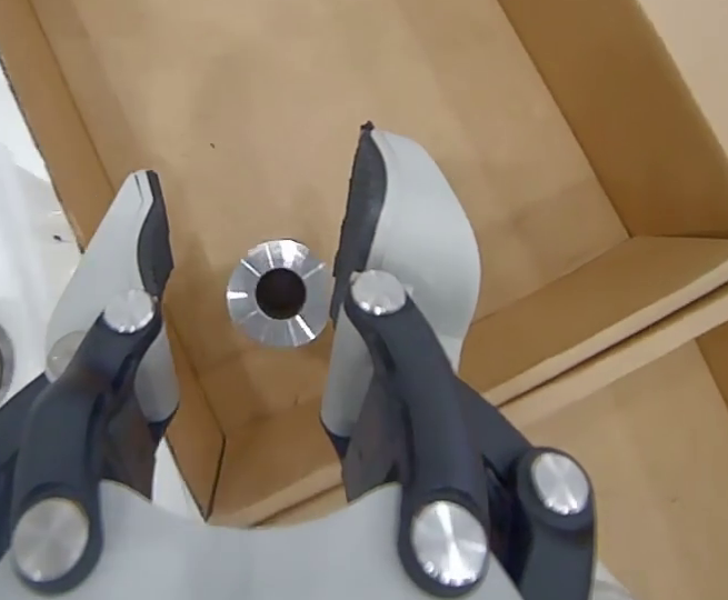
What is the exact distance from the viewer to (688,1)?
0.606 ft

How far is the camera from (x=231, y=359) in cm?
23.4

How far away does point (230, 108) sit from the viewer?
0.222 meters

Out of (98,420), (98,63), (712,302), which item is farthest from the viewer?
(98,63)

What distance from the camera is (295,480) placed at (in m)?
0.180

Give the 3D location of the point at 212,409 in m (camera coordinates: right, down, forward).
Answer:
(-0.066, 0.046, 0.235)

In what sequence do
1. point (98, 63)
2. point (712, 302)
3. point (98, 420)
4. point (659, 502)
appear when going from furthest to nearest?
point (659, 502)
point (98, 63)
point (712, 302)
point (98, 420)

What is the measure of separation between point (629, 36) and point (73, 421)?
0.686 feet

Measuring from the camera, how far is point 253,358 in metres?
0.236

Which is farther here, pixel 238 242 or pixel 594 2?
pixel 238 242

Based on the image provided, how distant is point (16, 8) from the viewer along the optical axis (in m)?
0.180

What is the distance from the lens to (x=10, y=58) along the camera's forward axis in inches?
6.18

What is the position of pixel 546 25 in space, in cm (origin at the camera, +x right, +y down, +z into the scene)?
(7.9, -11.5, 21.7)

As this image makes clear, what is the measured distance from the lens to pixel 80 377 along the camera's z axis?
0.249 feet

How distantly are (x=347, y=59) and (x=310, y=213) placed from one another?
7.3cm

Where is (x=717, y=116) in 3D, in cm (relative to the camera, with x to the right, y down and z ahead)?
(12.0, -6.1, 18.4)

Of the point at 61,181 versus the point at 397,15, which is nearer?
the point at 61,181

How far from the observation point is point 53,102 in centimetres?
18.6

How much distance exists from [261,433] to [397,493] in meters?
0.163

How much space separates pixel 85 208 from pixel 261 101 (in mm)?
92

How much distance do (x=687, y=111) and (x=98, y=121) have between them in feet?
0.767

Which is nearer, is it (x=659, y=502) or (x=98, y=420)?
(x=98, y=420)
